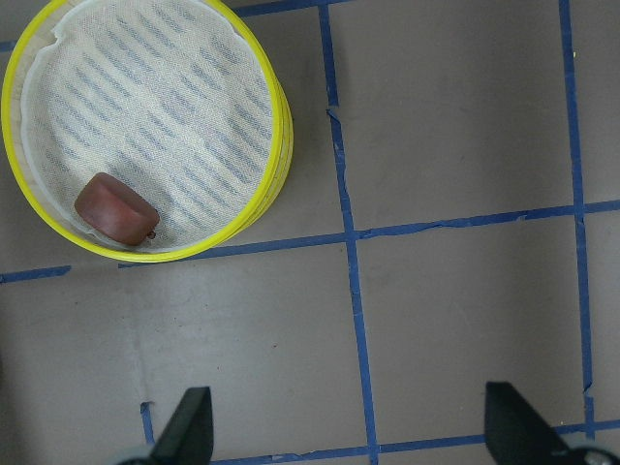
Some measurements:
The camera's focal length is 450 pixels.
What is the distance between the camera and pixel column 268, row 392? No need to be exact. Answer: 0.49 metres
Report the depth value at pixel column 92, row 62. No need to be exact. Answer: 0.37 metres
What distance separates pixel column 250, row 84 from pixel column 268, row 392? No need to be exact. Answer: 0.32 metres
distance from camera to pixel column 42, row 77? No need to be exact. Answer: 0.37 metres
Determine whether pixel column 103, row 339 is located at a distance greater than 0.2 metres from the camera. Answer yes or no. Answer: yes
